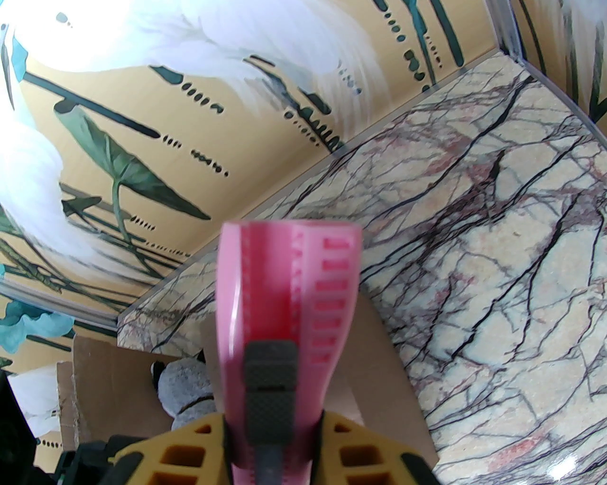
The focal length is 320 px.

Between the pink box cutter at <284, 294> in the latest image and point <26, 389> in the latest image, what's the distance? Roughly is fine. 857 mm
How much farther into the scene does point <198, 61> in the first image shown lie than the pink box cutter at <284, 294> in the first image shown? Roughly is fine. 284 mm
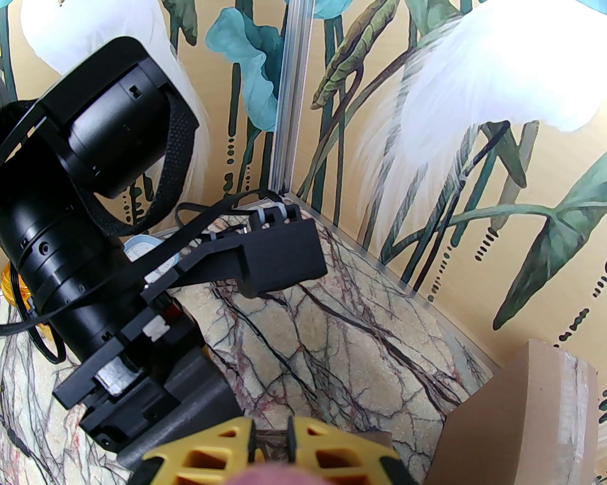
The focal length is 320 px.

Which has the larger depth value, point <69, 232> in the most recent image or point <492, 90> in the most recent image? point <492, 90> in the most recent image
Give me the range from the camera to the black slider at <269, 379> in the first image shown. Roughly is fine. 71 mm
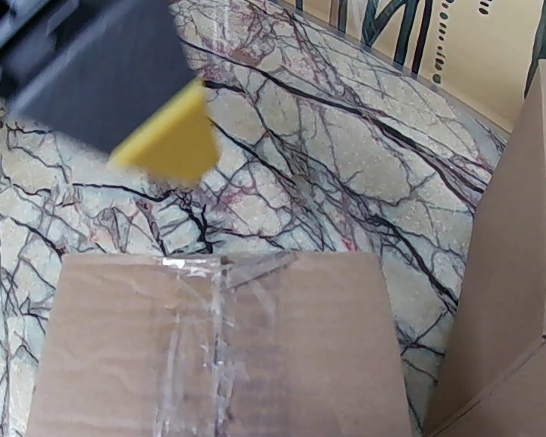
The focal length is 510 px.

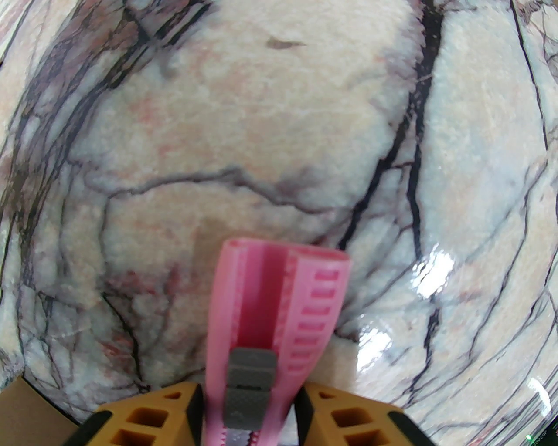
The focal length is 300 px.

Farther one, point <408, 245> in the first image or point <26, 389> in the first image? point <26, 389> in the first image
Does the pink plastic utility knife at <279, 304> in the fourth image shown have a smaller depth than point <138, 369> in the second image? yes
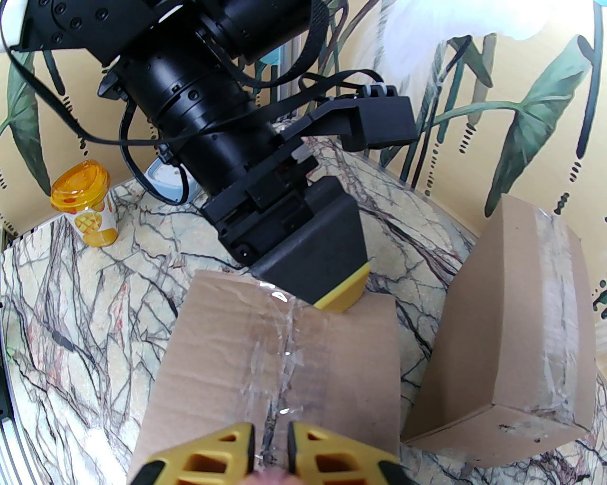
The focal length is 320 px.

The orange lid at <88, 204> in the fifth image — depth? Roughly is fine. 360 mm
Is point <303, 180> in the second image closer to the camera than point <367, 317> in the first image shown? no
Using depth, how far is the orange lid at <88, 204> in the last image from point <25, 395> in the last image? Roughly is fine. 273 mm
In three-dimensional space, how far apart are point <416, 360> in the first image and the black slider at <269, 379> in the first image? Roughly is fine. 310 mm
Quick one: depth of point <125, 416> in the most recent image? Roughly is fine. 277 mm
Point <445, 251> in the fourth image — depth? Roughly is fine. 78 mm
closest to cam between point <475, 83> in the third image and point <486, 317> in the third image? point <486, 317> in the third image
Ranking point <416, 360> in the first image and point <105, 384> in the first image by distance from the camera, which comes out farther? point <105, 384> in the first image
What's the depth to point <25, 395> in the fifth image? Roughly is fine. 268 mm
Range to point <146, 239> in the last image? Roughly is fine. 445 mm
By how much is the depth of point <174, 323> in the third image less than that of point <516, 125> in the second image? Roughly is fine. 93 mm
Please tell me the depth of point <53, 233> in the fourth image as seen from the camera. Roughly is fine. 89 mm
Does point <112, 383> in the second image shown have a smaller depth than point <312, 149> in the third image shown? yes
